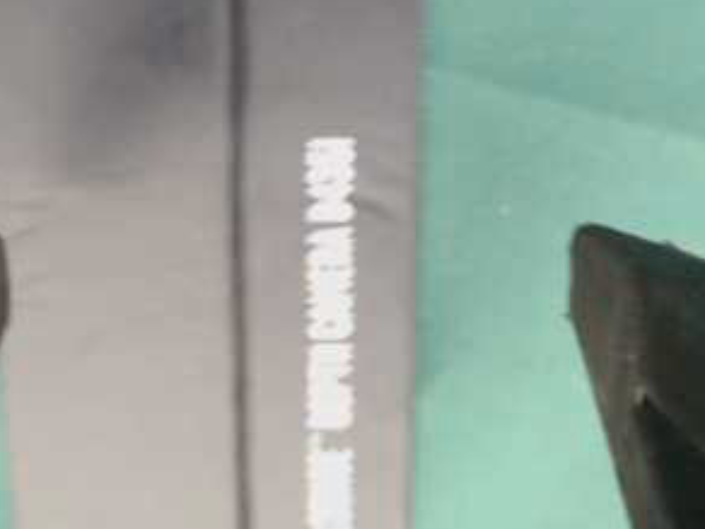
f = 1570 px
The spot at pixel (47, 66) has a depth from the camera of 18 centimeters.
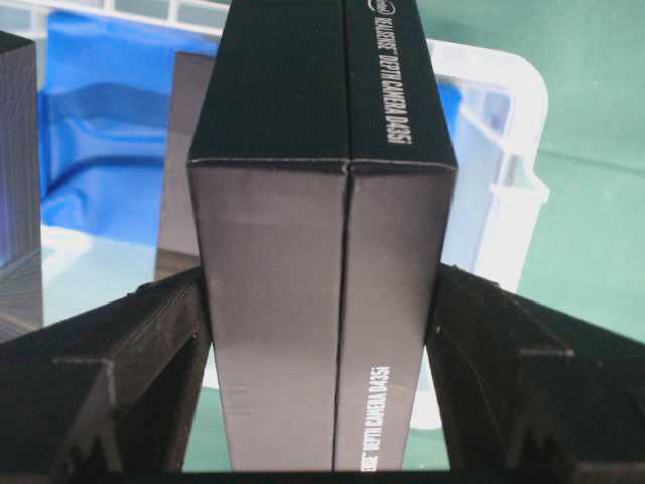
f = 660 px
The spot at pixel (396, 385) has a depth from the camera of 15 centimeters.
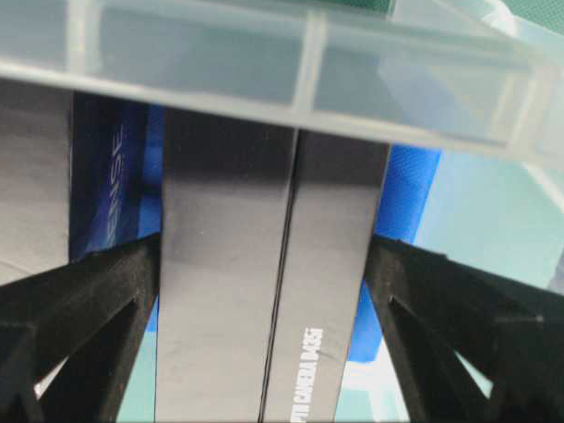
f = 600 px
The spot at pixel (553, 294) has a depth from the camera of 10 centimeters.
